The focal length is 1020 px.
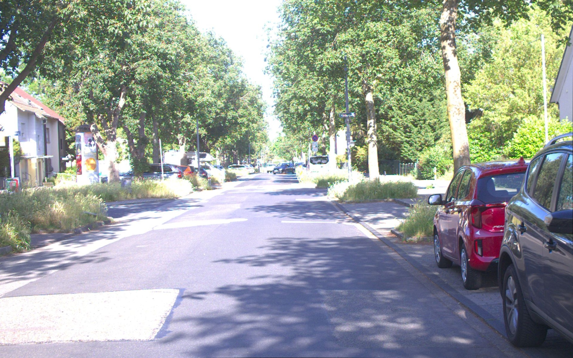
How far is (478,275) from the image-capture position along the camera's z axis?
11.7 metres

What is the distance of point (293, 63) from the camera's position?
38.2 metres

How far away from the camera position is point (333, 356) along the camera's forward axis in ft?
26.5

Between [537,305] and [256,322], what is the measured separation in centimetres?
290

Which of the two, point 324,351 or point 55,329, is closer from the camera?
point 324,351

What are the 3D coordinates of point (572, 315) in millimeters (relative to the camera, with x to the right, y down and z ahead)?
(1918, 924, 6804)

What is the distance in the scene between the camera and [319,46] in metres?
37.5

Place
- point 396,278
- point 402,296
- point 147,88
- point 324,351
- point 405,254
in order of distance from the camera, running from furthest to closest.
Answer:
point 147,88
point 405,254
point 396,278
point 402,296
point 324,351

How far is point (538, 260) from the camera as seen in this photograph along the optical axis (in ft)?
25.0

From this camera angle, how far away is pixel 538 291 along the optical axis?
7597 mm

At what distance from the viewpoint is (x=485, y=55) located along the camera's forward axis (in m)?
36.5

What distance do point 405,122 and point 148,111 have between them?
24108 mm

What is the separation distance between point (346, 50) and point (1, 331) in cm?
3422

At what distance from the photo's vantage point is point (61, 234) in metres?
24.5

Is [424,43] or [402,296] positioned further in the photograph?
[424,43]

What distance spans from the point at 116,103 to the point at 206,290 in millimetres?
40244

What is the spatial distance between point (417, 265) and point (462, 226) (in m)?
2.83

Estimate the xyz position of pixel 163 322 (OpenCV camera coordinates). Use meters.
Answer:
(-1.16, 1.41, 9.86)

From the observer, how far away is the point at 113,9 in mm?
25643

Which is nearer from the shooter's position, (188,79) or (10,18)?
(10,18)

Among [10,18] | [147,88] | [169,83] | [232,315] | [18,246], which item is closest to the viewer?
[232,315]

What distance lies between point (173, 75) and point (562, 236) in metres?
45.3

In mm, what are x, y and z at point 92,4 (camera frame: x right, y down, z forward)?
(-4717, -4157, 25076)
